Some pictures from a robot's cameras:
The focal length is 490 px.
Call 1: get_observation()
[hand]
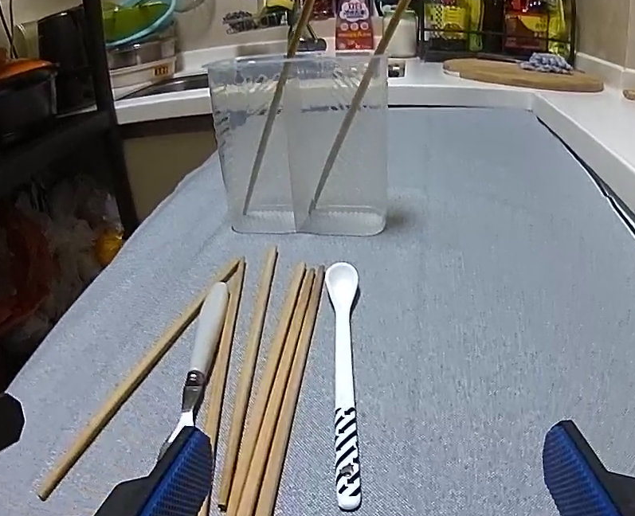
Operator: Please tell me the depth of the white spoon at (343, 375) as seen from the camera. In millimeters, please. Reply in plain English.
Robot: Looks like 264 mm.
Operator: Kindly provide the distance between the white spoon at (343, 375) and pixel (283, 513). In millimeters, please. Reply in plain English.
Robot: Roughly 90 mm.
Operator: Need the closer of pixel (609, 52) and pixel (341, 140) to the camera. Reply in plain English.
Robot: Pixel (341, 140) is closer to the camera.
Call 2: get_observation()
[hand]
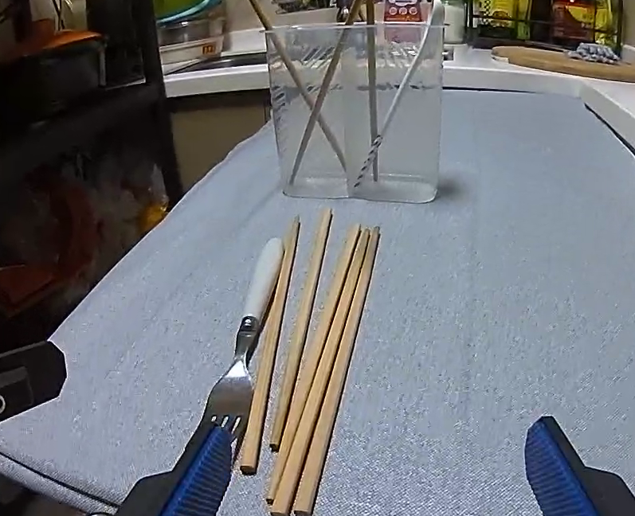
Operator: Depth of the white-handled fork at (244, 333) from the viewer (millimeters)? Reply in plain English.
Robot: It's about 270 mm away.
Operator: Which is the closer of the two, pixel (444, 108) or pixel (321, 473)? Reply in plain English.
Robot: Closer: pixel (321, 473)
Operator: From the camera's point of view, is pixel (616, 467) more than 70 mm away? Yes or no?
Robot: Yes.
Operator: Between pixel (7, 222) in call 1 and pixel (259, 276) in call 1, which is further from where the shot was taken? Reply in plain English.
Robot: It's pixel (7, 222) in call 1.
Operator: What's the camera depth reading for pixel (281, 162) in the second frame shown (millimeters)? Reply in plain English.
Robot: Pixel (281, 162) in the second frame shown sits about 442 mm away.
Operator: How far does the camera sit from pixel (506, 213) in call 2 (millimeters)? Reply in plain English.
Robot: I'd say 387 mm.
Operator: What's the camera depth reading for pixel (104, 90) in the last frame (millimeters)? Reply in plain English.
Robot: 850 mm.
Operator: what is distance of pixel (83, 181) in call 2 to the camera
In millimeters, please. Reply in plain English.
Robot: Its depth is about 977 mm.
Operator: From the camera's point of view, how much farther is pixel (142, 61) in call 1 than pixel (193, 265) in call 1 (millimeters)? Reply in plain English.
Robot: Something like 856 mm.
